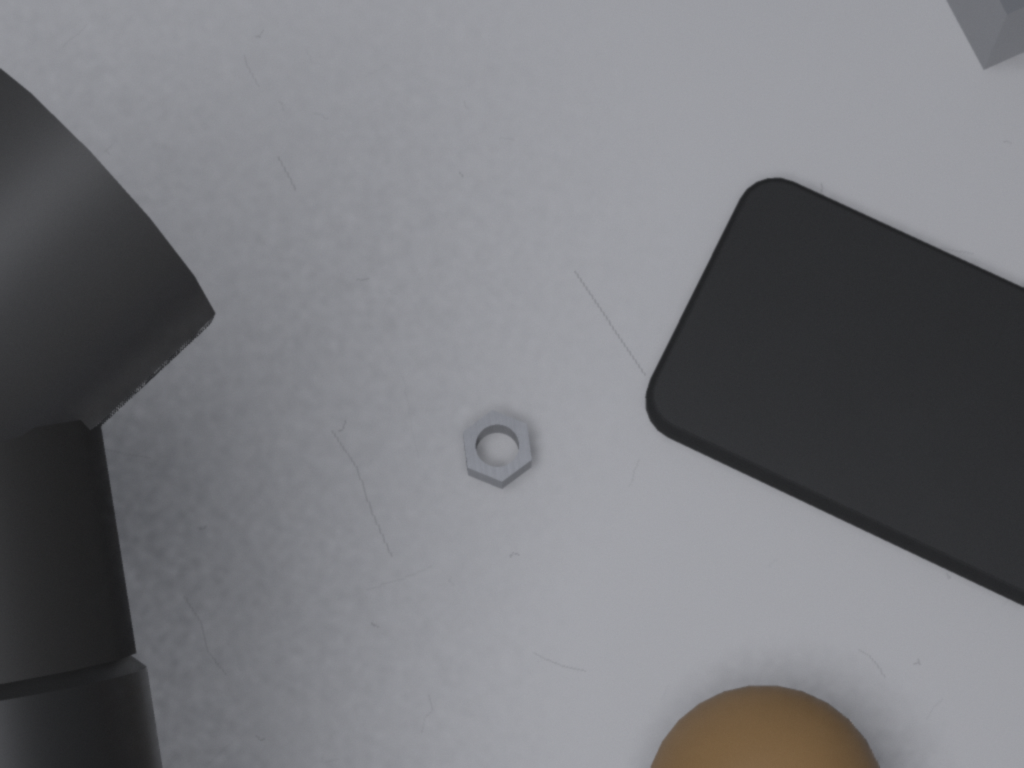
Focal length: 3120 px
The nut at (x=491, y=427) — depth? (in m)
0.778 m
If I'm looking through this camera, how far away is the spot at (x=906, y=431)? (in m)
0.777 m
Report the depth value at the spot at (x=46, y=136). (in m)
0.583 m
